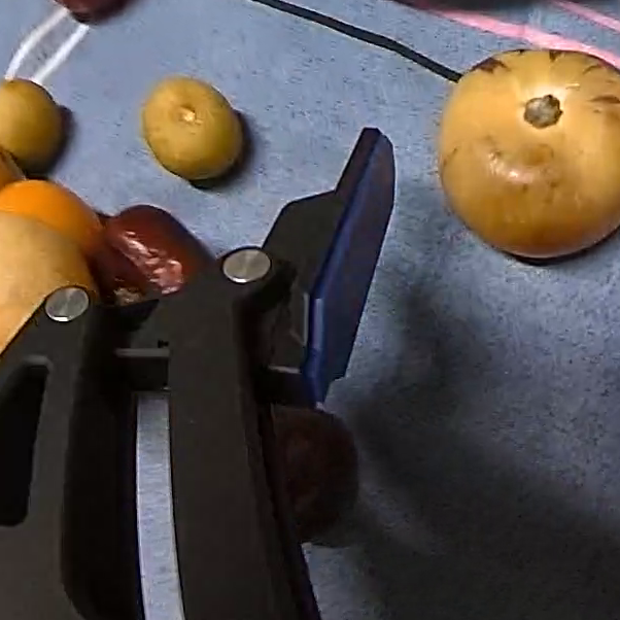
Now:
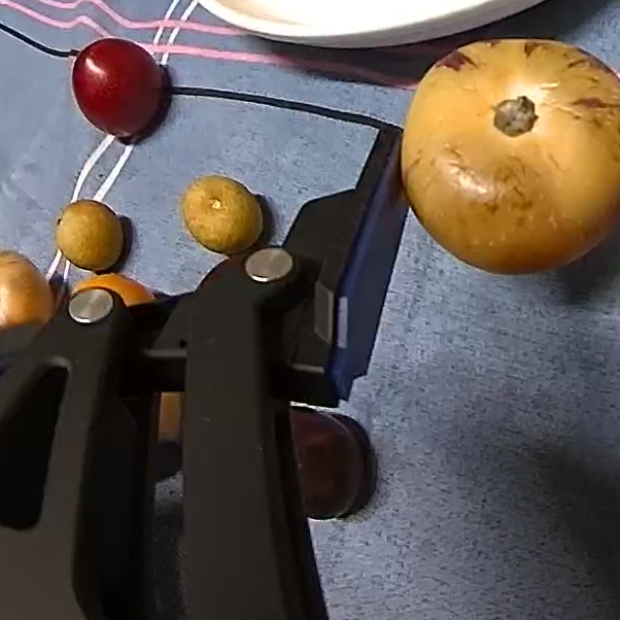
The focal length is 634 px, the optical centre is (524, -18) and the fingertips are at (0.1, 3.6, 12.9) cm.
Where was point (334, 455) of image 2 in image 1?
[315, 460]
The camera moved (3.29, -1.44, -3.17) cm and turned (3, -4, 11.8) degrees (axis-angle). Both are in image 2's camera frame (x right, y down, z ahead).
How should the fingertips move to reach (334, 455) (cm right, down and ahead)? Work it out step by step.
Same point in image 1: (315, 460)
Lens distortion: too large to triangulate
Depth ≈ 11.3 cm
Right of the camera ≈ -4.5 cm
Down from the camera ≈ 11.1 cm
Offset = (right, down, depth) − fingertips = (-4.5, 11.1, 11.3) − (0.1, 3.6, 12.9) = (-4.6, 7.5, -1.6) cm
Would closing now pinch that exact spot? no
